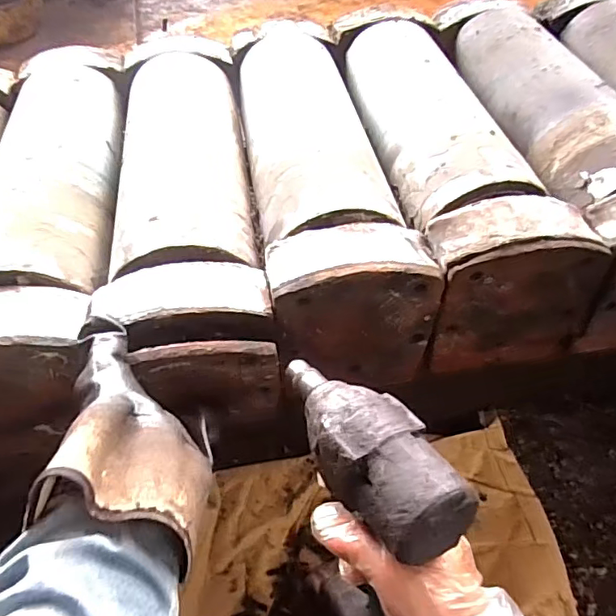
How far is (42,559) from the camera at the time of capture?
0.264 meters

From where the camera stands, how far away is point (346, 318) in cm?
49.5

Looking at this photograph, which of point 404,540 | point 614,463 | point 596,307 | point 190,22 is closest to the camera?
point 404,540

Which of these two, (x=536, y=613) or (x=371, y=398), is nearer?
(x=371, y=398)

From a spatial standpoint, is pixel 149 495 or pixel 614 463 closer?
pixel 149 495

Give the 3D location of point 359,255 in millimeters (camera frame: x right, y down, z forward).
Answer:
(46, -47, 472)

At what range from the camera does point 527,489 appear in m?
0.791

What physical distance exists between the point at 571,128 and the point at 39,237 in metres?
0.580

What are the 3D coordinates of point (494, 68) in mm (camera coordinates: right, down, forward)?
(260, -335, 739)

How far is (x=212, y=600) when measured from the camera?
73.0cm

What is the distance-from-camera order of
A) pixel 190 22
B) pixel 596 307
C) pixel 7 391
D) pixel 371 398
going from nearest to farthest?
pixel 371 398 < pixel 7 391 < pixel 596 307 < pixel 190 22

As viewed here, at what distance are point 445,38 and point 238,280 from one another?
0.599 m

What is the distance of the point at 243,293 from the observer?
0.471 m

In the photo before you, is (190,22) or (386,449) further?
(190,22)

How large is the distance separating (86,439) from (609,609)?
30.20 inches

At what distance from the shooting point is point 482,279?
48.5 centimetres

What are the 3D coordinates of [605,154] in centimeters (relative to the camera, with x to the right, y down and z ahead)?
(31.4, -16.3, 55.9)

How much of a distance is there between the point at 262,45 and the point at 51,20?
1712mm

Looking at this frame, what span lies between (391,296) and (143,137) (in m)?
0.407

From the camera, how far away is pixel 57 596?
25.3cm

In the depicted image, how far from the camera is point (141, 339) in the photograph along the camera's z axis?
44.7 centimetres

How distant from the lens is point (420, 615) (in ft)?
0.964

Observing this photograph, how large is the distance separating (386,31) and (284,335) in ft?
1.741
